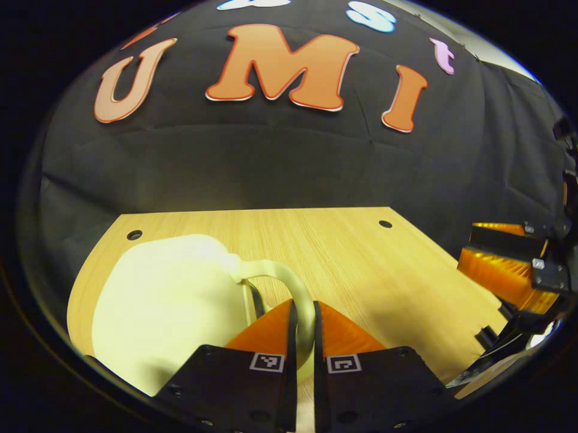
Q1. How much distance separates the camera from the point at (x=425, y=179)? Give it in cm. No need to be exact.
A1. 67 centimetres

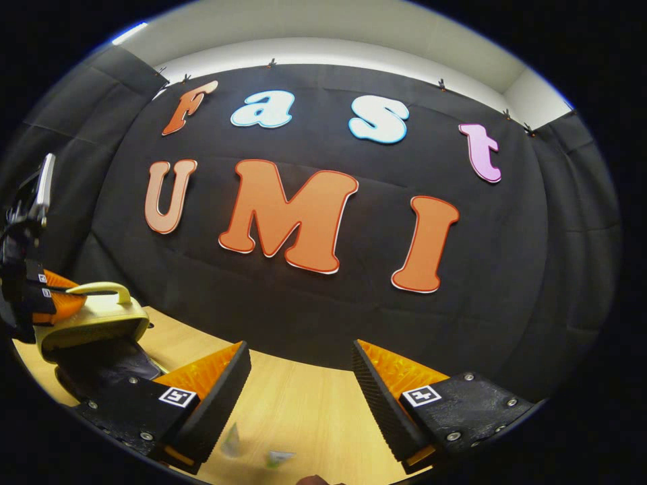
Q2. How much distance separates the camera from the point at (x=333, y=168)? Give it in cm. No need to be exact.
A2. 56 centimetres

